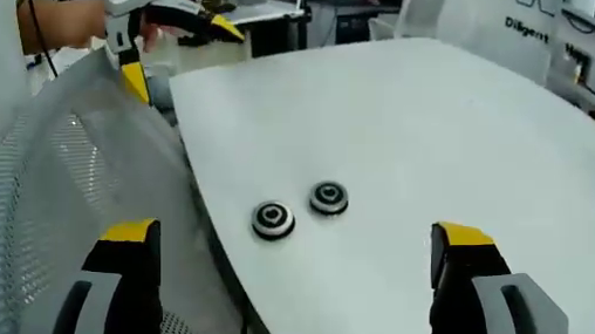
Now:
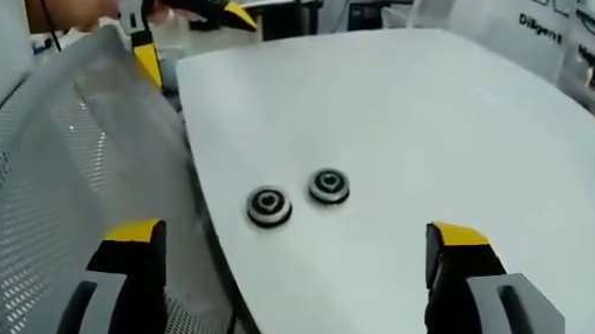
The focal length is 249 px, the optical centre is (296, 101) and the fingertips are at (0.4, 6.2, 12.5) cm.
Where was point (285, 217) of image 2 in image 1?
[289, 230]
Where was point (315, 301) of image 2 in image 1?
[322, 308]
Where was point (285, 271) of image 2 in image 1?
[291, 281]
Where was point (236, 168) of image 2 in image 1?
[235, 183]
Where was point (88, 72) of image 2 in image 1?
[84, 95]
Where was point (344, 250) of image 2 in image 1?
[347, 258]
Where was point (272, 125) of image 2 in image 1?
[269, 141]
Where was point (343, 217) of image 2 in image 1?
[344, 227]
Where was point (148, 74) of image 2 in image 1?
[136, 91]
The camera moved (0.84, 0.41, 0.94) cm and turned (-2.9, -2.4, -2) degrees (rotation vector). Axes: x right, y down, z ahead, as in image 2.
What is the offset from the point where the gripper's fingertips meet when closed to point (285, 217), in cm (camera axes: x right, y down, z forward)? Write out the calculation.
Match in image 1: (289, 230)
Lens distortion: significant, but it mostly cancels in the depth
With the camera's turn undone = (289, 230) rotated by (2.9, 2.4, 2) degrees = (295, 214)
Disparity in x = 295 - 285 = 10 px
Pixels from centre = 295 - 296 = -1 px
Depth = (focal length * move right - pixels from centre * move ahead) / disparity = (249 * 0.84 - (-1) * 0.94) / 10 = (209.16 - (-0.94)) / 10 = 210.1 / 10 = 21.0 cm
Right of the camera ≈ -1.0 cm
Down from the camera ≈ 10.6 cm
From the fingertips = (right, down, depth) - fingertips = (-1.0, 10.6, 21.0) - (0.4, 6.2, 12.5) = (-1.4, 4.4, 8.5) cm
Between the fingers? no
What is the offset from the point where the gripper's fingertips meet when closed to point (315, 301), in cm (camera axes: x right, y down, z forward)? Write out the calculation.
Match in image 1: (322, 308)
Lens distortion: too large to triangulate
Depth by eye ≈ 15.4 cm
Right of the camera ≈ 1.5 cm
Down from the camera ≈ 16.3 cm
From the fingertips = (right, down, depth) - fingertips = (1.5, 16.3, 15.4) - (0.4, 6.2, 12.5) = (1.1, 10.1, 2.9) cm
Between the fingers? no
